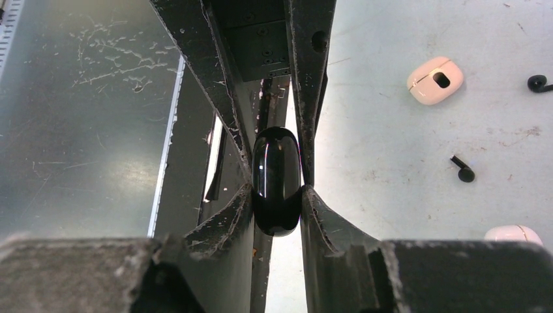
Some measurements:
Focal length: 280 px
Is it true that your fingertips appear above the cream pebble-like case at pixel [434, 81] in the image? Nope.
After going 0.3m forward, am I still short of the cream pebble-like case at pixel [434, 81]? nope
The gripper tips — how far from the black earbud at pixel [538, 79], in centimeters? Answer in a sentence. The black earbud at pixel [538, 79] is located 32.6cm from the end effector's fingertips.
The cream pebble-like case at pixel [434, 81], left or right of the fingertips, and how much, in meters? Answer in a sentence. To be in line with the cream pebble-like case at pixel [434, 81], the fingertips should slide 0.168m to the right.
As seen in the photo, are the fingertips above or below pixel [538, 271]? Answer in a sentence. In the photo, the fingertips are above pixel [538, 271].
